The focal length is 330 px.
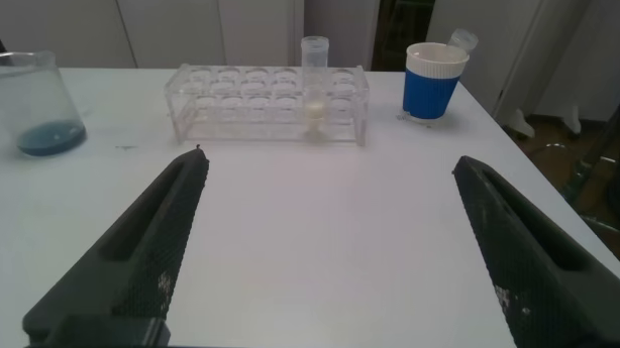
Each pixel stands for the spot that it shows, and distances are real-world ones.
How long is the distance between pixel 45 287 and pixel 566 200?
4.345 feet

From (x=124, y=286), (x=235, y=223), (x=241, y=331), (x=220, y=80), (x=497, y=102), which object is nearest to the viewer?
(x=124, y=286)

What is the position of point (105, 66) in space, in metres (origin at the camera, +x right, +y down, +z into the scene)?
(-0.854, -0.451, 1.347)

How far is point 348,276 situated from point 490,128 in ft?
1.062

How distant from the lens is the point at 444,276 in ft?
0.887

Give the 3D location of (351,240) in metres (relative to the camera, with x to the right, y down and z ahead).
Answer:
(0.038, 0.061, 0.298)

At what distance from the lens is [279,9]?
40.48 inches

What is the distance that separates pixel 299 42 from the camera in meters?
1.091

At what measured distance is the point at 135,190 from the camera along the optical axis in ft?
1.130

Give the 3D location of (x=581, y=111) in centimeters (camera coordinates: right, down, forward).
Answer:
(148.0, -34.2, 180.5)

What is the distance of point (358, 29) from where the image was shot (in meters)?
1.178

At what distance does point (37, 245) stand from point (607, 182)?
1.866m

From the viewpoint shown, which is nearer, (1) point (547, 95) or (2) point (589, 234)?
(2) point (589, 234)

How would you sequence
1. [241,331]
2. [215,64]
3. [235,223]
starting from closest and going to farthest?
1. [241,331]
2. [235,223]
3. [215,64]

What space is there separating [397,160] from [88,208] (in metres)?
0.338

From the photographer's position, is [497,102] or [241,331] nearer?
[241,331]

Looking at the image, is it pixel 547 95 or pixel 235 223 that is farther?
pixel 547 95

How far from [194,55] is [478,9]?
1199 millimetres

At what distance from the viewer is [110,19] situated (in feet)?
4.188

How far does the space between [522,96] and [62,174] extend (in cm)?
190.9

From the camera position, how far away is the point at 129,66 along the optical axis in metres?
1.407

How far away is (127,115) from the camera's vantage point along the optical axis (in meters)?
0.470

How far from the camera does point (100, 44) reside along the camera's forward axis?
1.298 m
